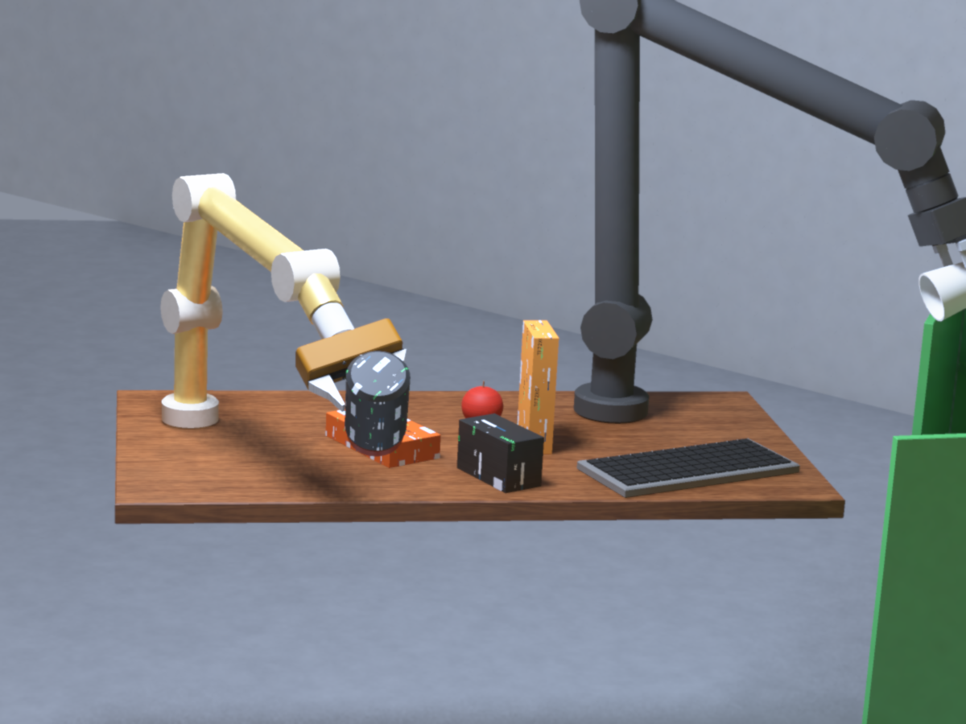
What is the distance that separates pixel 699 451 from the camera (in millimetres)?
3204

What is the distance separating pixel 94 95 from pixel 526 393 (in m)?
4.696

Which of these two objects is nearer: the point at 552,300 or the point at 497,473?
the point at 497,473

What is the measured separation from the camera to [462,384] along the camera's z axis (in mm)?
5962

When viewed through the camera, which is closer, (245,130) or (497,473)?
(497,473)

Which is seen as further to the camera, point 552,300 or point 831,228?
point 552,300

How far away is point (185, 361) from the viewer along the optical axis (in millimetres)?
3223

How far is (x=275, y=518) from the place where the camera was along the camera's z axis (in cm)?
296.4

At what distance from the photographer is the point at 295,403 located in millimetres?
3386

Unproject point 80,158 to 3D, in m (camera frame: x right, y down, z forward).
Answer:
(-1.418, -0.716, 7.691)

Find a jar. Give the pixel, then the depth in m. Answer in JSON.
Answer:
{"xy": [377, 403], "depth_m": 2.733}

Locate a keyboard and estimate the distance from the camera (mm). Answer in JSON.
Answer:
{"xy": [687, 467], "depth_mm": 3131}

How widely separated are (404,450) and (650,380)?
301.5 cm

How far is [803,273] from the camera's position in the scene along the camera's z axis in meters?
6.010

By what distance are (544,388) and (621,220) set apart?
306mm

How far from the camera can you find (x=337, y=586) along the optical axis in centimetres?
453.3

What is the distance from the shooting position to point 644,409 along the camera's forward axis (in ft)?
11.112

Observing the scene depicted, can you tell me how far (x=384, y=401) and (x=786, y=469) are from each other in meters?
0.723

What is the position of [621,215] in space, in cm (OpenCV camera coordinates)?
(21.0, -22.2, 330.1)
